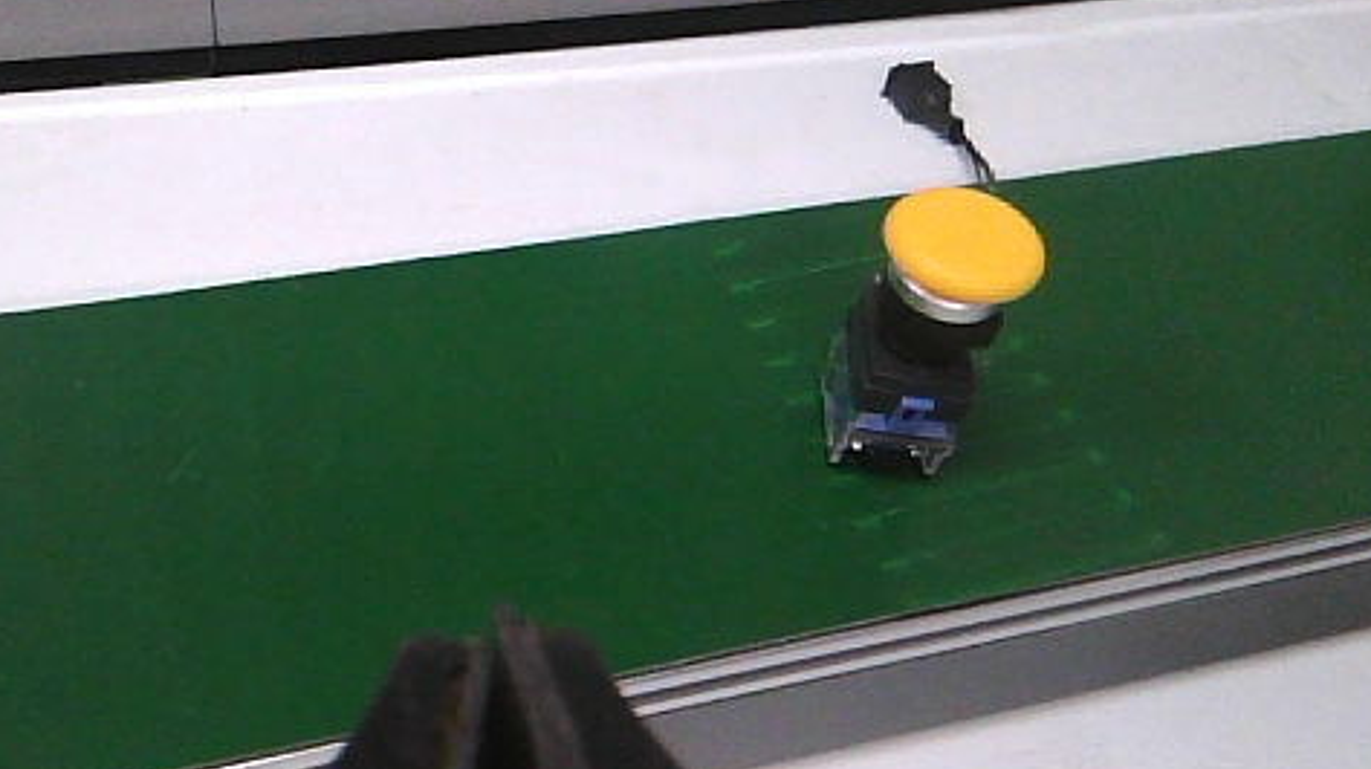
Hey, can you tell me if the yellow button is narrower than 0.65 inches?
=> no
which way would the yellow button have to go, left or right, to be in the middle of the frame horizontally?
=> left
